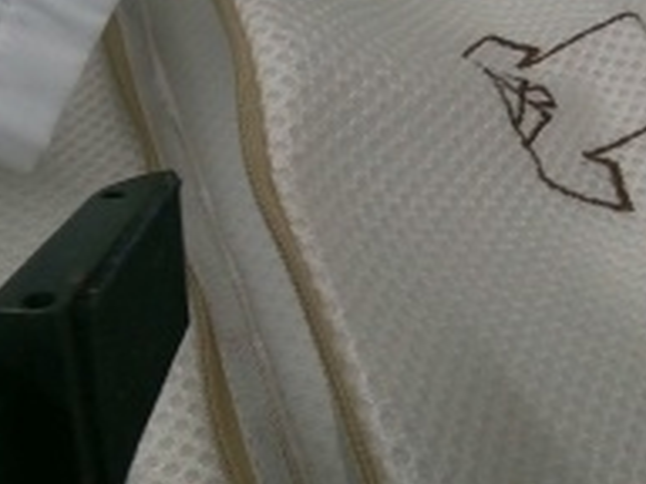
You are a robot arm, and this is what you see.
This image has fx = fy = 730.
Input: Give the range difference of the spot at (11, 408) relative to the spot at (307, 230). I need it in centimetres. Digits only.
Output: -5.1
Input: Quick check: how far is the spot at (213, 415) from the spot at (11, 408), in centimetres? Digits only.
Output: 7.1
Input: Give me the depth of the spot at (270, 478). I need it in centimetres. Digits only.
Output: 13.4
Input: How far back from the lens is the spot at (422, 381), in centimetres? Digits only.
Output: 12.4
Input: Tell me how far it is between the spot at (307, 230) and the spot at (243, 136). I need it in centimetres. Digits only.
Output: 2.1
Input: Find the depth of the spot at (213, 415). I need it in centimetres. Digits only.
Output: 13.9
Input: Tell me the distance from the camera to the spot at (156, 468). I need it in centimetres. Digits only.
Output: 13.4
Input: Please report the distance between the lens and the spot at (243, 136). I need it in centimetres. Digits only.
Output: 12.9
